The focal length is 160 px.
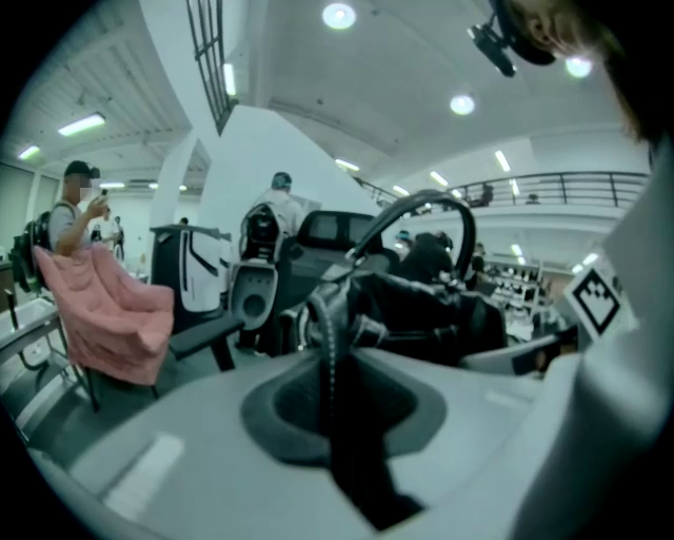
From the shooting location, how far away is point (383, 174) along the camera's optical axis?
5733 mm

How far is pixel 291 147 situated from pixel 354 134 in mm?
3633

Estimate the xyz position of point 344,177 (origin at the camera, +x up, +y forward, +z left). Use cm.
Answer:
(180.8, 285.7, -12.6)

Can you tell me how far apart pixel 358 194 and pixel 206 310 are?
3078mm

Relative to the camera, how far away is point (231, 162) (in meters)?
1.962

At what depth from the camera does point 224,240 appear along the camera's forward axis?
174.0 centimetres

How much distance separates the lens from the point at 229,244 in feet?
6.177

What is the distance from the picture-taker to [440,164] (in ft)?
12.783

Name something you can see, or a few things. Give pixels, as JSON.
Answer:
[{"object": "stitched strap", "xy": [329, 347]}]

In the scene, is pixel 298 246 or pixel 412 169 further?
pixel 412 169

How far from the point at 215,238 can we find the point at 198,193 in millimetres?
2426

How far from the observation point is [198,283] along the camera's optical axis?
1188mm

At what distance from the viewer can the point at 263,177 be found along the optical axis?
2.205 metres

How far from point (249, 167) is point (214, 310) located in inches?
86.48

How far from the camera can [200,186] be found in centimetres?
248.1

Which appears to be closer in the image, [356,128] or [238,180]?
[238,180]

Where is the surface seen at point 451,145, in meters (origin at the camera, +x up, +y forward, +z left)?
(3.620, 3.305, -3.265)

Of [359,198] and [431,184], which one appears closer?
[359,198]
